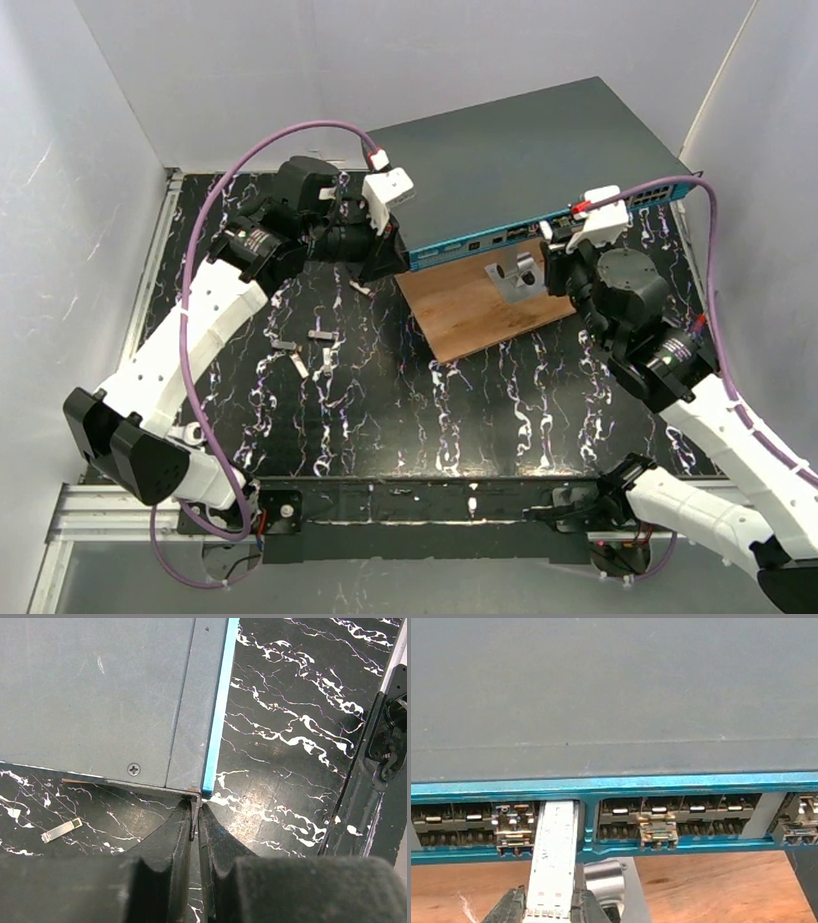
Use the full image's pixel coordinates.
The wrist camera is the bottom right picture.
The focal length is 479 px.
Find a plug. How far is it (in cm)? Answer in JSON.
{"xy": [551, 866], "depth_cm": 13.8}
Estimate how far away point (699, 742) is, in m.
0.172
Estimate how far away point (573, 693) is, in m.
0.185
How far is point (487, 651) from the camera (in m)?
0.200
